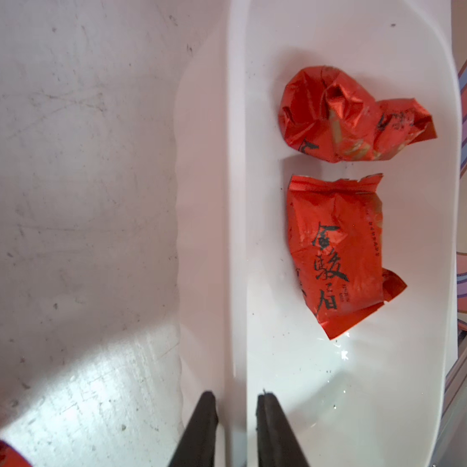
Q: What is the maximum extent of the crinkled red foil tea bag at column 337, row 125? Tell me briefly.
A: It measures roughly 7.3 cm.
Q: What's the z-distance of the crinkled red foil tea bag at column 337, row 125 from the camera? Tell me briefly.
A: Close to 14.2 cm.
